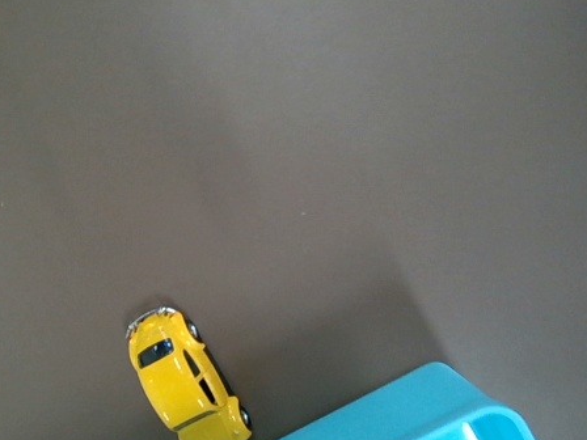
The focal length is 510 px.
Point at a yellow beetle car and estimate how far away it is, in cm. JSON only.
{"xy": [191, 397], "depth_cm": 31.9}
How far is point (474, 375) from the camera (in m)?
0.330
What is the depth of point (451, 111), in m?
0.303
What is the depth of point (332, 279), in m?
0.329
